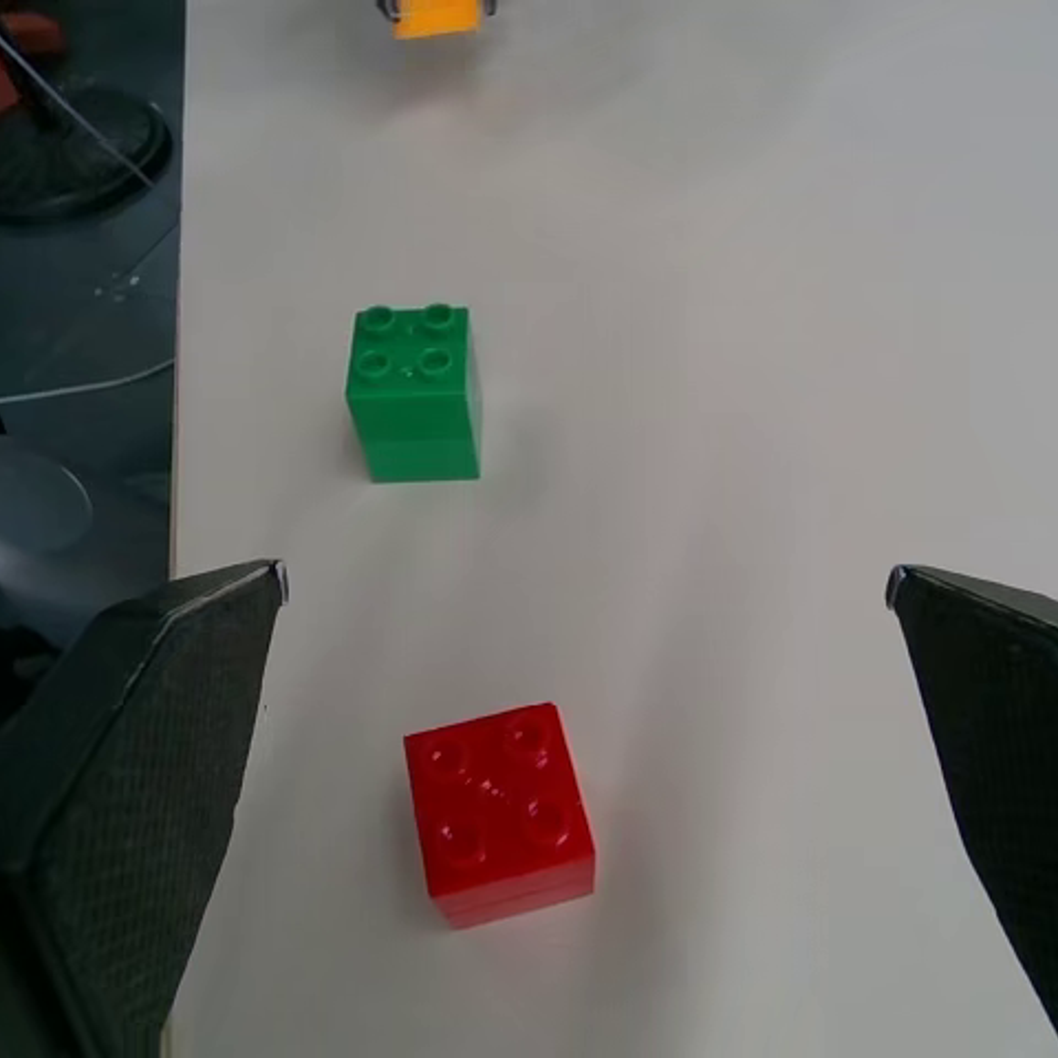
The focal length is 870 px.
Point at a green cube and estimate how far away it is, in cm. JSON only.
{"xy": [413, 386], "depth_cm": 21.4}
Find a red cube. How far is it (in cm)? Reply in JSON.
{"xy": [497, 812], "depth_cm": 15.9}
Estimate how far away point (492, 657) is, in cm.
21.1
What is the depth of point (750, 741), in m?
0.193
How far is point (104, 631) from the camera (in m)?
0.073
